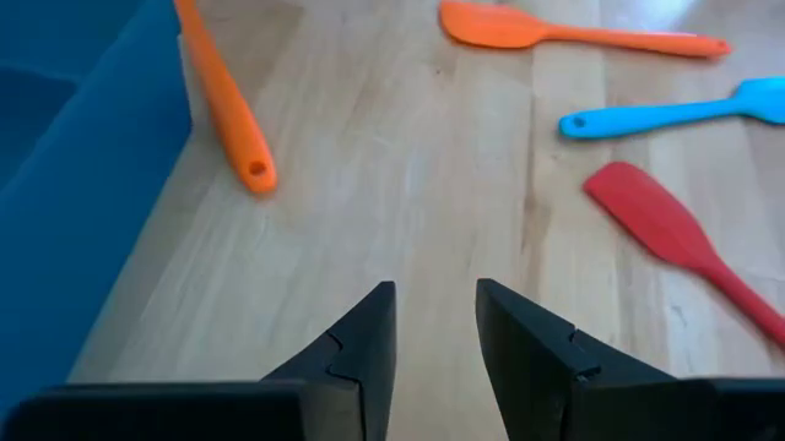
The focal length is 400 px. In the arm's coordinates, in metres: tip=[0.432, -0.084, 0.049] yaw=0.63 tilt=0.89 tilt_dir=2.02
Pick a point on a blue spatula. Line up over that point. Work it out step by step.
Blue spatula: at (756, 102)
Where the gripper would land: (394, 339)
Gap right in the image: about 0.236 m
Gap up in the image: about 0.157 m
Image right, in the arm's axes = (cos(yaw), sin(yaw)) = (cos(0.63), sin(0.63)) = (0.808, 0.589)
Image up, in the arm's axes = (-sin(yaw), cos(yaw)) = (-0.589, 0.808)
Move = gap right * image right + gap up * image up = 0.236 * (0.808, 0.589) + 0.157 * (-0.589, 0.808) = (0.098, 0.266) m
Goal = tip + move = (0.432, -0.084) + (0.098, 0.266) = (0.530, 0.182) m
Distance to move = sqrt(0.098^2 + 0.266^2) = 0.283 m
Lined up before the move (within 0.02 m)? 0.283 >= 0.02, so no
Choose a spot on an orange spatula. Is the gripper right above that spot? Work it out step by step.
Orange spatula: at (483, 25)
Where the gripper would land: (394, 339)
Gap right in the image: about 0.054 m
Gap up in the image: about 0.192 m
Image right, in the arm's axes = (cos(yaw), sin(yaw)) = (cos(0.63), sin(0.63)) = (0.808, 0.589)
Image up, in the arm's axes = (-sin(yaw), cos(yaw)) = (-0.589, 0.808)
Move = gap right * image right + gap up * image up = 0.054 * (0.808, 0.589) + 0.192 * (-0.589, 0.808) = (-0.069, 0.187) m
Goal = tip + move = (0.432, -0.084) + (-0.069, 0.187) = (0.363, 0.103) m
Distance to move = sqrt((-0.069)^2 + 0.187^2) = 0.199 m
Lined up (within 0.02 m)? 0.199 >= 0.02, so no
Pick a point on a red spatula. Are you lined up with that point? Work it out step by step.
Red spatula: at (639, 202)
Where the gripper would land: (394, 339)
Gap right in the image: about 0.125 m
Gap up in the image: about 0.071 m
Image right, in the arm's axes = (cos(yaw), sin(yaw)) = (cos(0.63), sin(0.63)) = (0.808, 0.589)
Image up, in the arm's axes = (-sin(yaw), cos(yaw)) = (-0.589, 0.808)
Move = gap right * image right + gap up * image up = 0.125 * (0.808, 0.589) + 0.071 * (-0.589, 0.808) = (0.059, 0.131) m
Goal = tip + move = (0.432, -0.084) + (0.059, 0.131) = (0.491, 0.047) m
Distance to move = sqrt(0.059^2 + 0.131^2) = 0.144 m
Lined up (within 0.02 m)? 0.144 >= 0.02, so no
